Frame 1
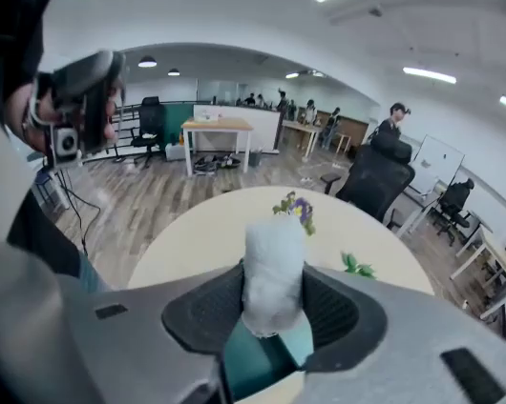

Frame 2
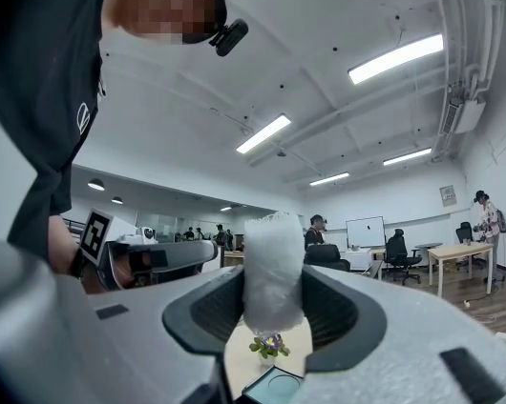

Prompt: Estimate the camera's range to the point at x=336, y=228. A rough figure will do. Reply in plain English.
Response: Depth: 454 centimeters.

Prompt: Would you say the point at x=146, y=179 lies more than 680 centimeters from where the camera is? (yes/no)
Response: No

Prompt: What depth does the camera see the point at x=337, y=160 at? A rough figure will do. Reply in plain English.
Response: It's roughly 376 centimeters from the lens.

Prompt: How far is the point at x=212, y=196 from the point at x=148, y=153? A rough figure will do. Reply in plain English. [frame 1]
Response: Close to 213 centimeters.

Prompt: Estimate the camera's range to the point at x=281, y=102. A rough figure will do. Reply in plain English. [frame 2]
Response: It's roughly 242 centimeters from the lens.

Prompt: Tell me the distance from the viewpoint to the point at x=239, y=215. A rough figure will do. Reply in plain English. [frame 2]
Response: The point at x=239, y=215 sits about 660 centimeters away.

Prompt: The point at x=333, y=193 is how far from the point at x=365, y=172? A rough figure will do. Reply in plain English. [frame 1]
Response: About 139 centimeters apart.

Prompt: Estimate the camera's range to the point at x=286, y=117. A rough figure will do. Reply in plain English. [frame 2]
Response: I'd say 182 centimeters.

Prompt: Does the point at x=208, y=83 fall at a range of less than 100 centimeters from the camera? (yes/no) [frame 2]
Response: No

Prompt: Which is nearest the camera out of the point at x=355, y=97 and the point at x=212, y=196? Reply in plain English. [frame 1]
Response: the point at x=212, y=196

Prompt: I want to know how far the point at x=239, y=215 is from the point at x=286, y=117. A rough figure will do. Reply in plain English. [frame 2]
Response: It's about 524 centimeters.

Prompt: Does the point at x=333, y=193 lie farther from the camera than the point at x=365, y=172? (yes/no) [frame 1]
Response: Yes

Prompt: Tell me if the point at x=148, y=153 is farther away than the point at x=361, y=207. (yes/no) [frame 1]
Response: Yes

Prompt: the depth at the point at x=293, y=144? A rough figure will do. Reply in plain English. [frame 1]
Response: Estimated at 459 centimeters.

